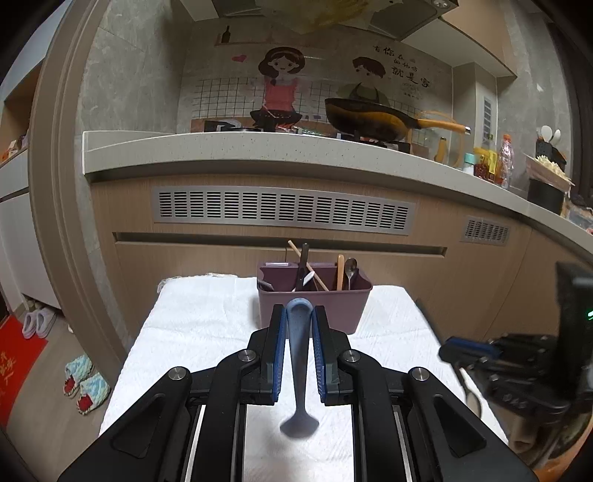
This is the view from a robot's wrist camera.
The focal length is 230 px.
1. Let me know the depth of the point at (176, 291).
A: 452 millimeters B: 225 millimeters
A: 452 millimeters
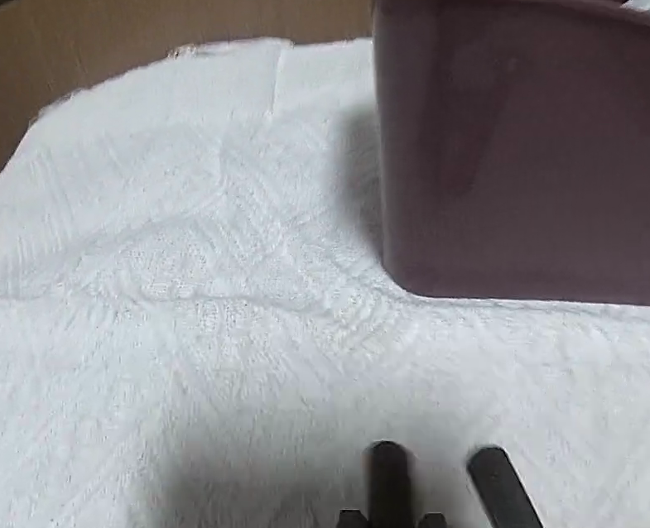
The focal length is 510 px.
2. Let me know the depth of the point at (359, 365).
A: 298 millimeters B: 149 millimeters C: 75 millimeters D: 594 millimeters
B: 149 millimeters
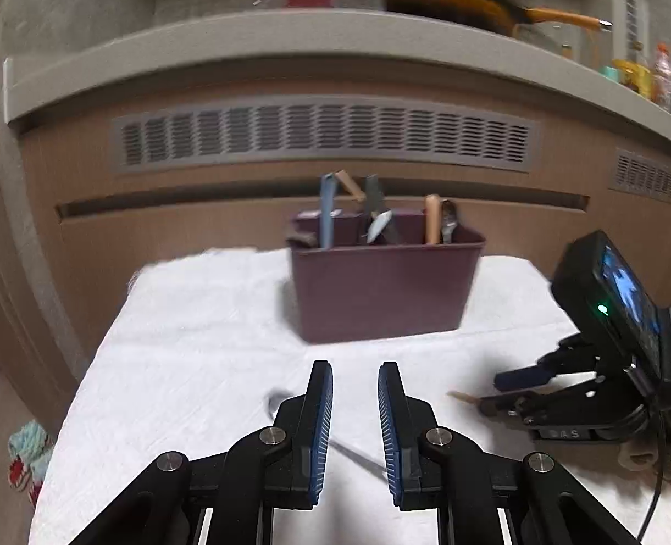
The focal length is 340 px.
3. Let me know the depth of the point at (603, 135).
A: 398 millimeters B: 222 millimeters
A: 398 millimeters
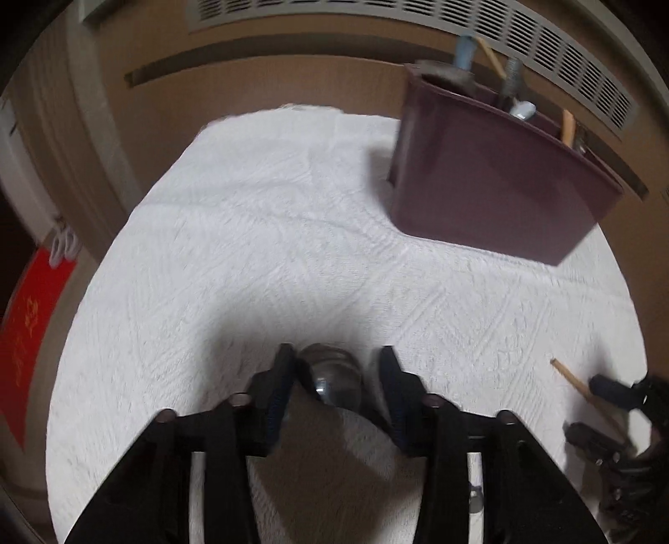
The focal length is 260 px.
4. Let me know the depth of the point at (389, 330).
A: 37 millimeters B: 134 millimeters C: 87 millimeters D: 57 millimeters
B: 134 millimeters
